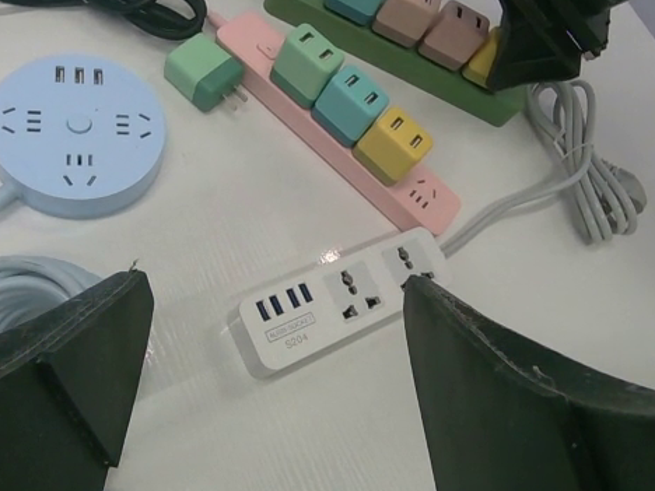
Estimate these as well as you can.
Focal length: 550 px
To carry something from the loose green plug over to the white strip at <336, 305>, which direction in the camera image does the arm travel, right or left?
right
To shove the loose green plug toward the middle of the image, which side of it do you press on, left or right?
left
In a NumPy image array indexed as img[row, col] with row 0 at the top, is the row index of the pink strip at <420, 200> larger than that of the loose green plug?
yes
